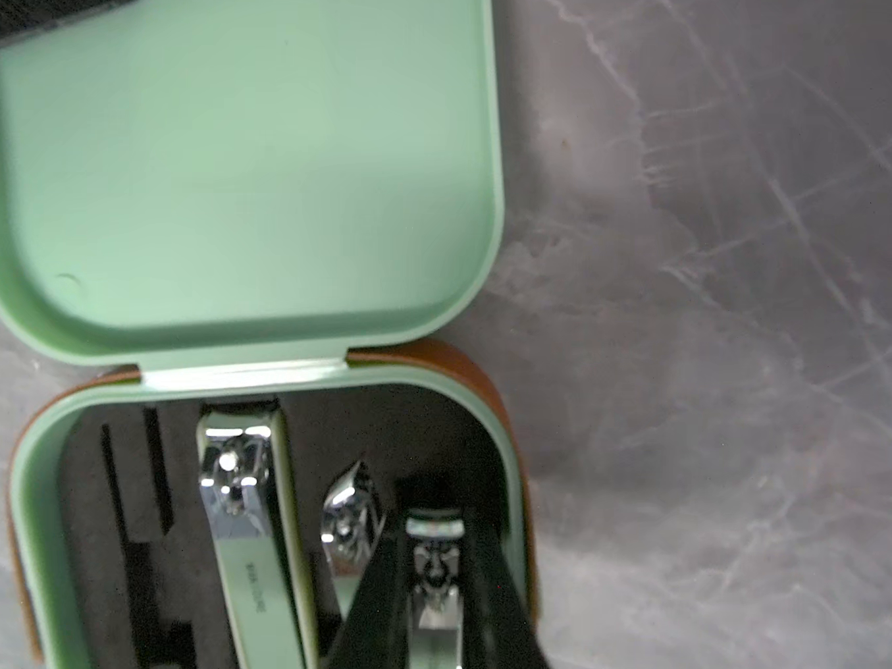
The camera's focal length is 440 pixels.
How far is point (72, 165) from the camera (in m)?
0.09
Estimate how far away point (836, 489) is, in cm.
11.1
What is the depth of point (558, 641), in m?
0.12
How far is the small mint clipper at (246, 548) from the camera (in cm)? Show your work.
True size ~ 1.9 cm
Endpoints: (216, 554), (298, 540)
Size in pixels = sqrt((298 - 216)**2 + (554 - 540)**2) = 83 px
Distance from the camera = focal length * true size / size in pixels = 440 * 1.9 / 83 = 10.1 cm
